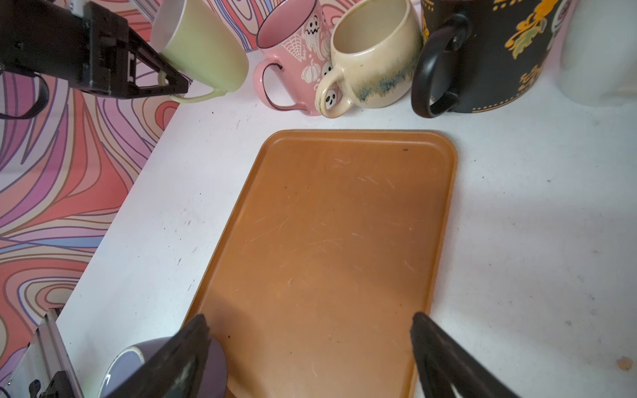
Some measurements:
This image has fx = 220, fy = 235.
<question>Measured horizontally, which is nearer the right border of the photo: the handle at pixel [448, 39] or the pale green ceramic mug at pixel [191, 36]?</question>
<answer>the handle</answer>
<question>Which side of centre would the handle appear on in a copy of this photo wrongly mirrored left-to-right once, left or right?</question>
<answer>left</answer>
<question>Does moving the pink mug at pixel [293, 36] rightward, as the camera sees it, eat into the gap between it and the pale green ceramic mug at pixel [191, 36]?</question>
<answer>no</answer>
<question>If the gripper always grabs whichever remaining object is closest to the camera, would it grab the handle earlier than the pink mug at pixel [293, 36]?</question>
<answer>yes</answer>
